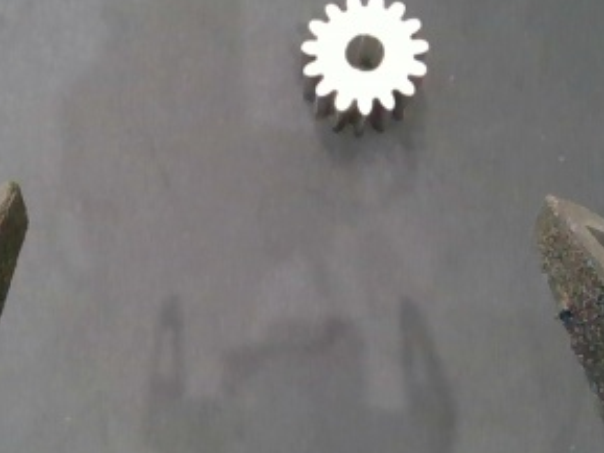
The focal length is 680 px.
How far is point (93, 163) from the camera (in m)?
0.310
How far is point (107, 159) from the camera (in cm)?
31.0
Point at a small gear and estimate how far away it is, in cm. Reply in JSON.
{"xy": [364, 49], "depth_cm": 28.2}
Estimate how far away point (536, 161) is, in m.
0.295
